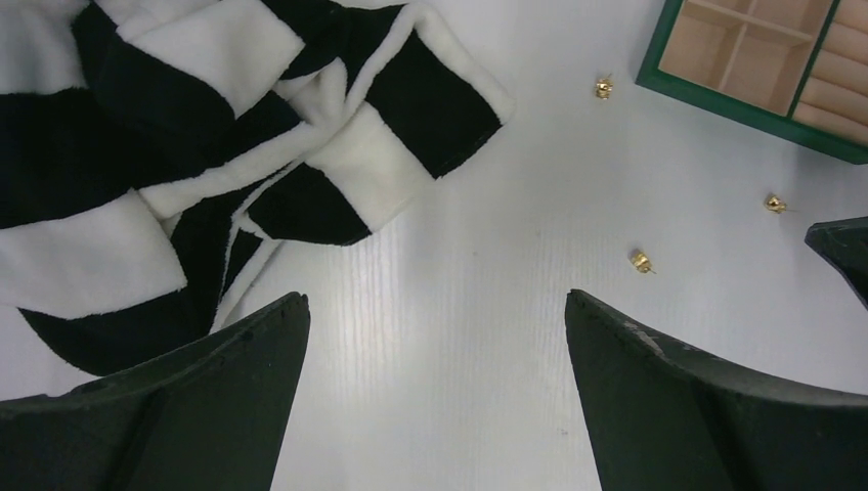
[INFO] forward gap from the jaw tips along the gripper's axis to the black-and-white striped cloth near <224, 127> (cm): 9
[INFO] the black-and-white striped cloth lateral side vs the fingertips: left
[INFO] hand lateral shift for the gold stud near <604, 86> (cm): 11 right
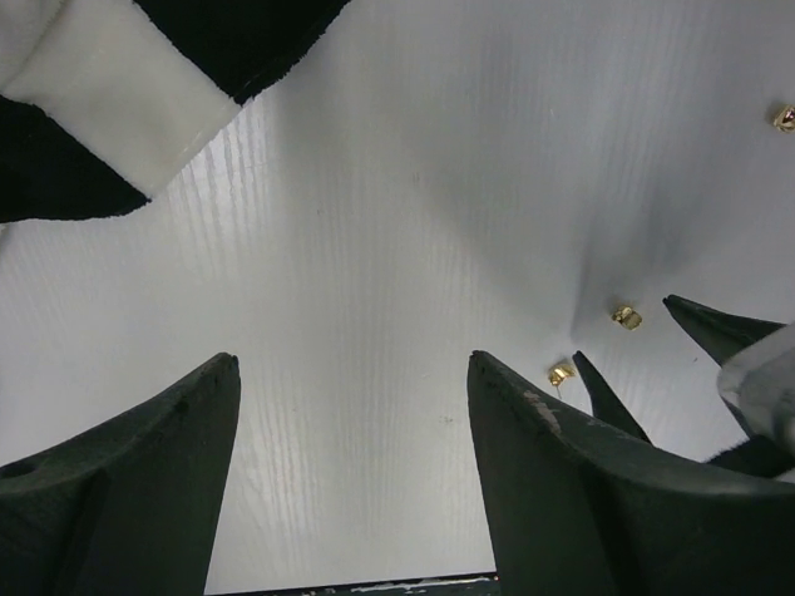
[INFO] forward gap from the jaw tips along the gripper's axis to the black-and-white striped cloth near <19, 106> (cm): 9
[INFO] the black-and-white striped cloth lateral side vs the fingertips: left
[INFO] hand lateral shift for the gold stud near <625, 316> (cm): 13 right
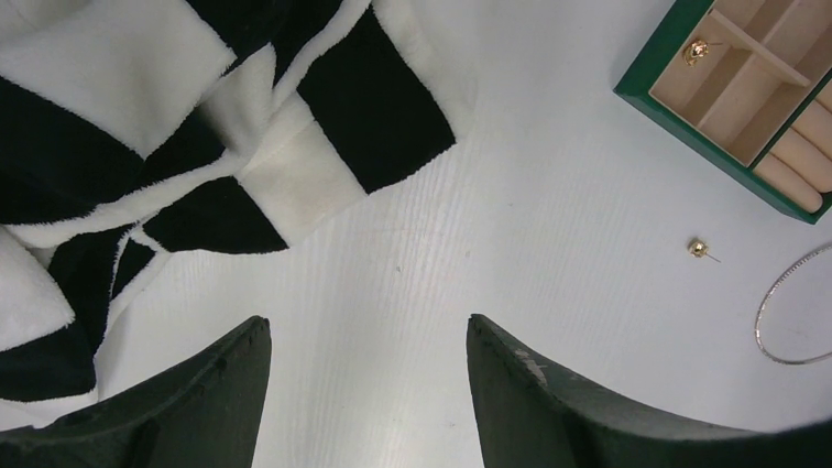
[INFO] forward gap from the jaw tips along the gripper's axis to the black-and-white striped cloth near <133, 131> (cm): 5
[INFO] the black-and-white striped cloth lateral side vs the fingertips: left
